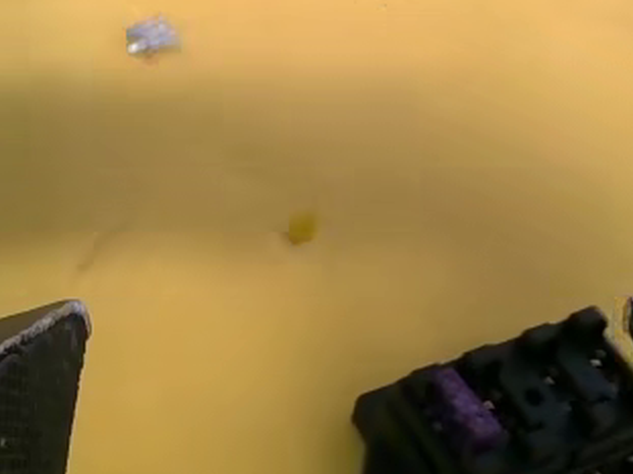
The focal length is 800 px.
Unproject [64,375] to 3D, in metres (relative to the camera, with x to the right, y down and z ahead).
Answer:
(-0.029, 0.016, 0.093)

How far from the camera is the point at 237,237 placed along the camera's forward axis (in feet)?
0.816

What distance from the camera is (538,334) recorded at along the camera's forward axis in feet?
0.655

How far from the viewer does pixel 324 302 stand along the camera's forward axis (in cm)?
23.5

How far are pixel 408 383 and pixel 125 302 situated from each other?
85 millimetres

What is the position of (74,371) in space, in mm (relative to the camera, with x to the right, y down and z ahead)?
(-30, 17, 99)

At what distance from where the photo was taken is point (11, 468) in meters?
0.074

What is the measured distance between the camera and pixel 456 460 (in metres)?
0.179

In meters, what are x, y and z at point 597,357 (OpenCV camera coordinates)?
(0.071, 0.030, 0.204)

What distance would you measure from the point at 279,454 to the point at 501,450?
55mm

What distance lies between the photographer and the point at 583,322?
203mm

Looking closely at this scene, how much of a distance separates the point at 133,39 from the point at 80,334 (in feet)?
0.769

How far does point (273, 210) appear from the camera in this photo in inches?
10.20

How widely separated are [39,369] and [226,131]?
0.205 meters

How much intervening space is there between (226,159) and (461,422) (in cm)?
13.0

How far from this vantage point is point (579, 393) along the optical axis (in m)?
0.191

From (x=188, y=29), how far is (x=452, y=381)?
0.197 m

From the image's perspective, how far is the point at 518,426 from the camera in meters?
0.186
